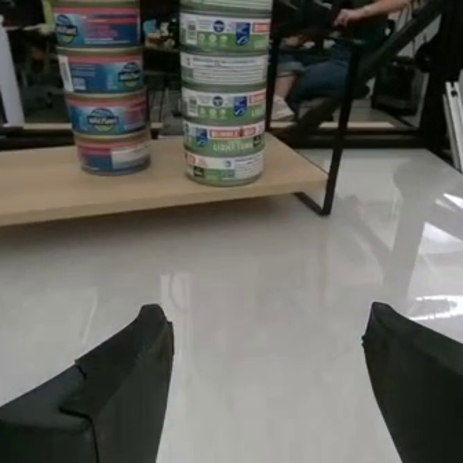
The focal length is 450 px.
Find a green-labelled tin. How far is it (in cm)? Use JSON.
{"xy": [219, 105], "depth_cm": 42.6}
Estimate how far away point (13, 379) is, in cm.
30.8
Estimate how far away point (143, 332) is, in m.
0.090
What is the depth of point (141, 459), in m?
0.080
